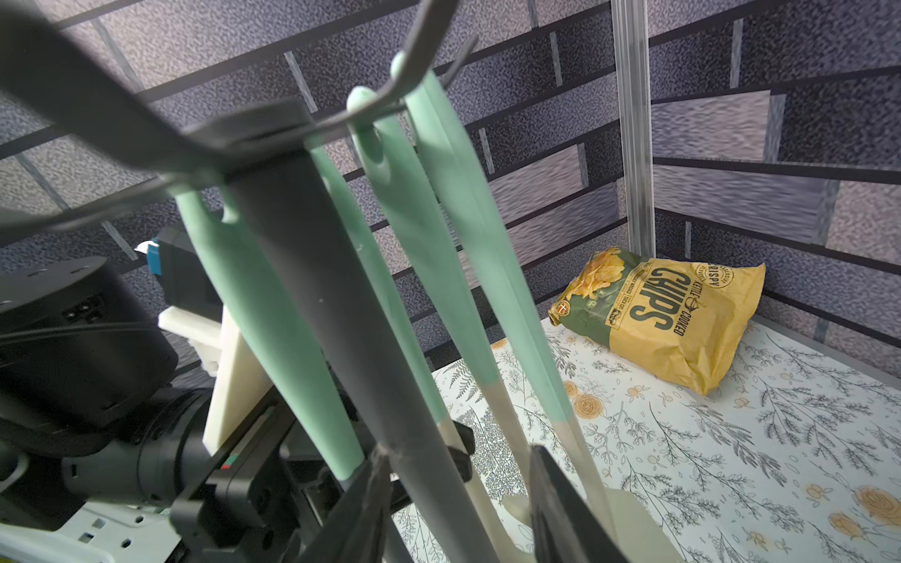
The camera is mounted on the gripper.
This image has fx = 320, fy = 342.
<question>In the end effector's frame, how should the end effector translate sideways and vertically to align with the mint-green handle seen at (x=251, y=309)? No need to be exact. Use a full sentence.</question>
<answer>To center the mint-green handle seen at (x=251, y=309) on the tool axis, the gripper moves 5 cm left and 5 cm up.</answer>
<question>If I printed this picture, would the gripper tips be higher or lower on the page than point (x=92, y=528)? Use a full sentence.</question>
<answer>The gripper tips are higher in the picture.</answer>
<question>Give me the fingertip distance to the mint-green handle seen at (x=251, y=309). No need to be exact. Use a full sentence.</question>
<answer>From the fingertips, the distance to the mint-green handle seen at (x=251, y=309) comes to 7 cm.</answer>
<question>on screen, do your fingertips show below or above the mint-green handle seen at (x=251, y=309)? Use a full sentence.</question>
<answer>In the shot, the fingertips are below the mint-green handle seen at (x=251, y=309).</answer>
